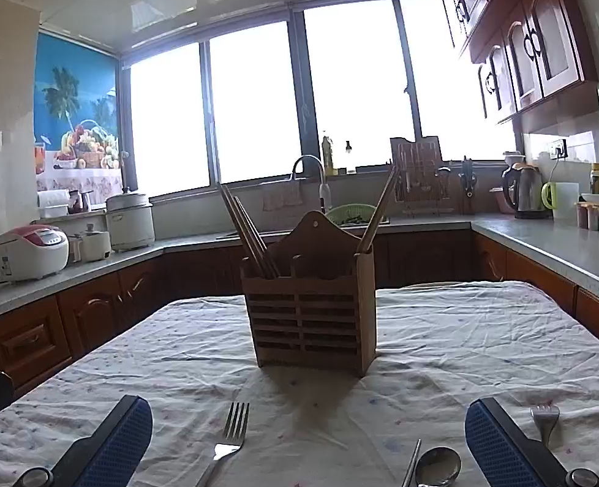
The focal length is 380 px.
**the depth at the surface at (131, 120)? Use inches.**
99.8

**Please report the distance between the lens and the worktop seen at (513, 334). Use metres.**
0.439

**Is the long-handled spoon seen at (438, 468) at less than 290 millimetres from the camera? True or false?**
true

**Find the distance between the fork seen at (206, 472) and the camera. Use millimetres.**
256

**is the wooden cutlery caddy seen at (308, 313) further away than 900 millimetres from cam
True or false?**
false

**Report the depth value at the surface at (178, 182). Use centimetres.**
254.0

